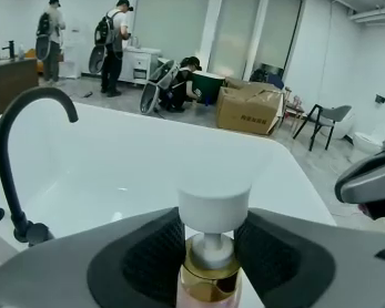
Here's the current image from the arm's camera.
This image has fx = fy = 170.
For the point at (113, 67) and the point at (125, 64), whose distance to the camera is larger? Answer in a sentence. The point at (125, 64), it's more distant.
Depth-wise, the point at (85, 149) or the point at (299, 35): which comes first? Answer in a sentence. The nearer one is the point at (85, 149).
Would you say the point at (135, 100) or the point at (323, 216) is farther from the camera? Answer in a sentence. That would be the point at (135, 100).
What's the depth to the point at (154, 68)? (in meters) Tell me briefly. About 2.93 m from the camera.
